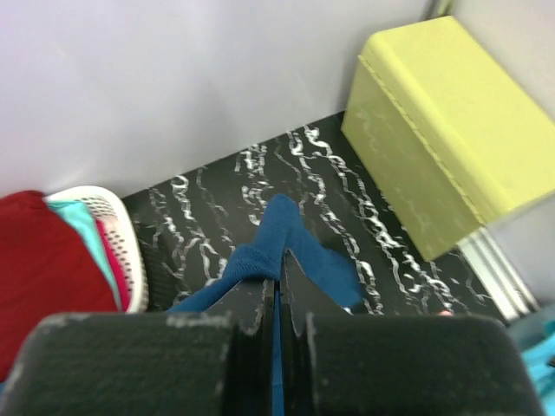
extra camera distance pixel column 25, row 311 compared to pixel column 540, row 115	8.1 centimeters
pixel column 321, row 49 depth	48.0 centimeters
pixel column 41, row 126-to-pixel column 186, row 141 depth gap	13.5 centimeters
